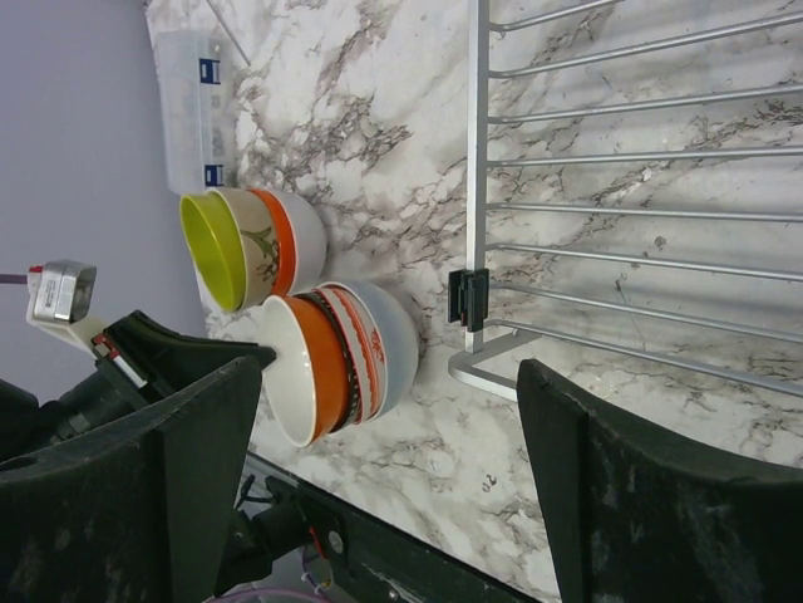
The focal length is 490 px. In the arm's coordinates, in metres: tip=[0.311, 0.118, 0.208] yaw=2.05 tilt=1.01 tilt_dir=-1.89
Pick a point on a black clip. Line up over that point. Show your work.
Black clip: pixel (469, 285)
Spot straight below the gripper: (654, 285)
Error right in the picture ≈ -0.062 m
Error up in the picture ≈ 0.004 m
Picture right, in the arm's axes = (cos(yaw), sin(yaw)) = (cos(2.05), sin(2.05)) = (-0.461, 0.887)
Picture up, in the arm's axes = (-sin(yaw), cos(yaw)) = (-0.887, -0.461)
Move = error right · picture right + error up · picture up = -0.062 · (-0.461, 0.887) + 0.004 · (-0.887, -0.461) = (0.025, -0.057) m
New position = tip + move = (0.311, 0.118) + (0.025, -0.057) = (0.336, 0.061) m
Distance to move = √(0.025² + (-0.057)²) = 0.062 m
Lined up already (within 0.02 m)? 0.062 ≥ 0.02, so no
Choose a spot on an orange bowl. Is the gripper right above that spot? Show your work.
Orange bowl: pixel (328, 358)
Spot straight below the gripper: (654, 285)
Error right in the picture ≈ -0.171 m
Error up in the picture ≈ -0.058 m
Picture right, in the arm's axes = (cos(yaw), sin(yaw)) = (cos(2.05), sin(2.05)) = (-0.461, 0.887)
Picture up, in the arm's axes = (-sin(yaw), cos(yaw)) = (-0.887, -0.461)
Move = error right · picture right + error up · picture up = -0.171 · (-0.461, 0.887) + (-0.058) · (-0.887, -0.461) = (0.130, -0.125) m
New position = tip + move = (0.311, 0.118) + (0.130, -0.125) = (0.441, -0.007) m
Distance to move = √(0.130² + (-0.125)²) = 0.180 m
Lined up (within 0.02 m)? 0.180 ≥ 0.02, so no
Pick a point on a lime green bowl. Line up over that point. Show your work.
Lime green bowl: pixel (221, 235)
Spot straight below the gripper: (654, 285)
Error right in the picture ≈ -0.303 m
Error up in the picture ≈ 0.022 m
Picture right, in the arm's axes = (cos(yaw), sin(yaw)) = (cos(2.05), sin(2.05)) = (-0.461, 0.887)
Picture up, in the arm's axes = (-sin(yaw), cos(yaw)) = (-0.887, -0.461)
Move = error right · picture right + error up · picture up = -0.303 · (-0.461, 0.887) + 0.022 · (-0.887, -0.461) = (0.120, -0.279) m
New position = tip + move = (0.311, 0.118) + (0.120, -0.279) = (0.431, -0.161) m
Distance to move = √(0.120² + (-0.279)²) = 0.304 m
Lined up already (within 0.02 m)? 0.304 ≥ 0.02, so no
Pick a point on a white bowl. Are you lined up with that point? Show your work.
White bowl: pixel (249, 212)
Spot straight below the gripper: (654, 285)
Error right in the picture ≈ -0.306 m
Error up in the picture ≈ 0.040 m
Picture right, in the arm's axes = (cos(yaw), sin(yaw)) = (cos(2.05), sin(2.05)) = (-0.461, 0.887)
Picture up, in the arm's axes = (-sin(yaw), cos(yaw)) = (-0.887, -0.461)
Move = error right · picture right + error up · picture up = -0.306 · (-0.461, 0.887) + 0.040 · (-0.887, -0.461) = (0.106, -0.290) m
New position = tip + move = (0.311, 0.118) + (0.106, -0.290) = (0.417, -0.172) m
Distance to move = √(0.106² + (-0.290)²) = 0.309 m
Lined up (within 0.02 m)? 0.309 ≥ 0.02, so no
